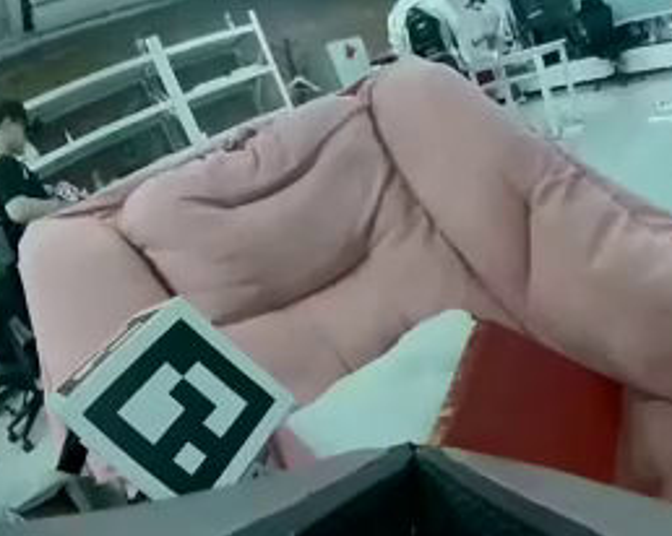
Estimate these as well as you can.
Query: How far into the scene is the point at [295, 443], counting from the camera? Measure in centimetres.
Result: 39.2 cm
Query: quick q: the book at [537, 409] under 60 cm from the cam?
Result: yes
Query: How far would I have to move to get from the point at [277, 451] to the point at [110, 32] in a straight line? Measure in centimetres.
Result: 422.8 cm
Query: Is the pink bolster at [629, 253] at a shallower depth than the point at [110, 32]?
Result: yes
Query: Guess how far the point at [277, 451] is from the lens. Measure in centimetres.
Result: 39.7 cm
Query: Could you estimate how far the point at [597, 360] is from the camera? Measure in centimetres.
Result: 36.2 cm
